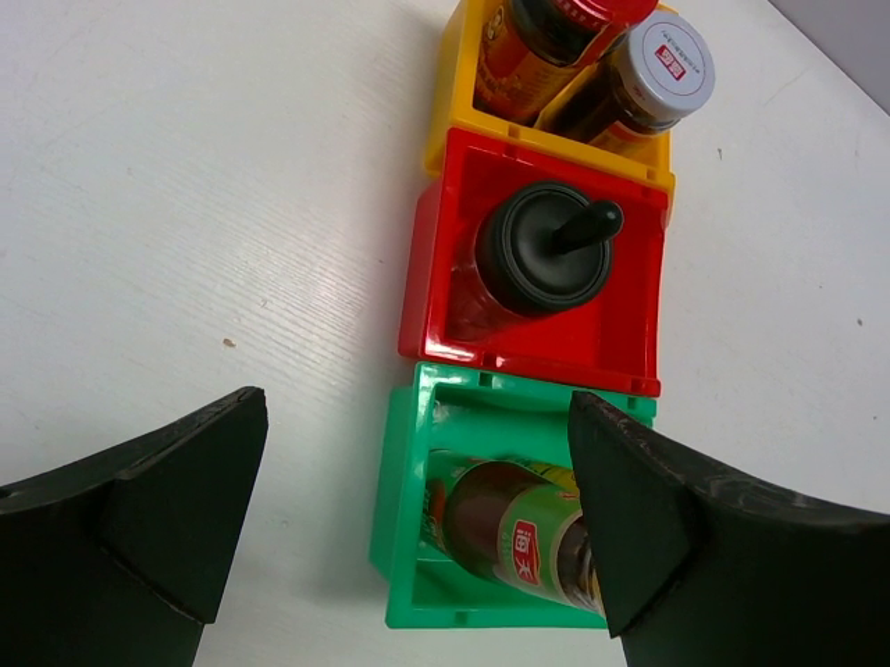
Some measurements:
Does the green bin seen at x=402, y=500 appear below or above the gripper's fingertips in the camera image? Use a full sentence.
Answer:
In the camera image, the green bin seen at x=402, y=500 is below the gripper's fingertips.
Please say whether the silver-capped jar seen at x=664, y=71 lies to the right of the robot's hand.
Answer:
Yes
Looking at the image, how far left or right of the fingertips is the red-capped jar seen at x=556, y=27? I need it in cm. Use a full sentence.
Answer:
In the left-right direction, the red-capped jar seen at x=556, y=27 is displaced from the claw by 6.0 centimetres right.
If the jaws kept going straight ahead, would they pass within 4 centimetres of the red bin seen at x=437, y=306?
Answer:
No
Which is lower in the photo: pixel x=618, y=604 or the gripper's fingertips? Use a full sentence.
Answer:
Pixel x=618, y=604 is lower in the photo.
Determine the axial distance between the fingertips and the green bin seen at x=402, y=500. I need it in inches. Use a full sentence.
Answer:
To be level with the green bin seen at x=402, y=500, the gripper must still advance 0.8 inches.
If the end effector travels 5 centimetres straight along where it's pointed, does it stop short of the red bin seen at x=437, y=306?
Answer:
Yes
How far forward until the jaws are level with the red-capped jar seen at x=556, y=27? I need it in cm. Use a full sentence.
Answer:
To be level with the red-capped jar seen at x=556, y=27, the gripper must still advance 18.7 centimetres.
